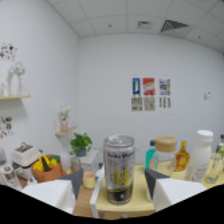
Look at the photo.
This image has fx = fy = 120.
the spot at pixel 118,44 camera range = 189 cm
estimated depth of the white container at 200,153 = 17 cm
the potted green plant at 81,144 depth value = 135 cm
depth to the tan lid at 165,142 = 17 cm
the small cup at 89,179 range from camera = 60 cm
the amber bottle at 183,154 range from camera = 28 cm
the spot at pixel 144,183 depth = 26 cm
